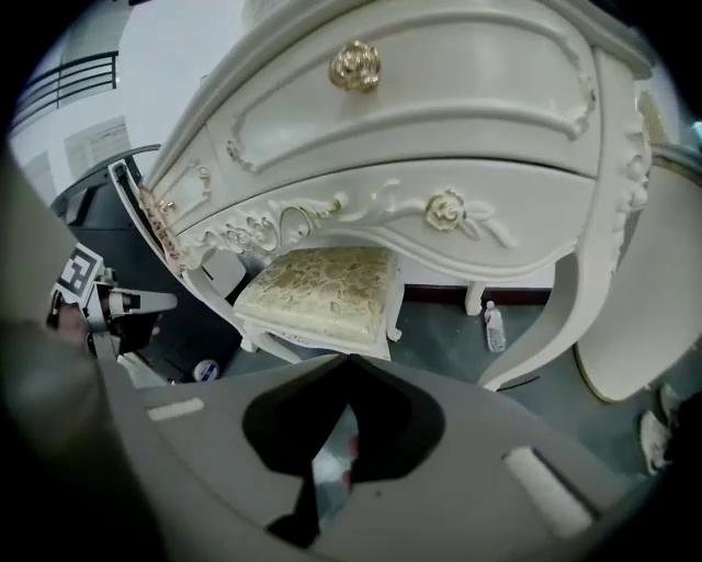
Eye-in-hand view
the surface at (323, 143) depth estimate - 108 mm
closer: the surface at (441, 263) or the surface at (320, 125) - The surface at (320, 125)
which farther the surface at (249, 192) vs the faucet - Faucet not visible
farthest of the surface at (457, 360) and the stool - The surface at (457, 360)
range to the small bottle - 524 mm
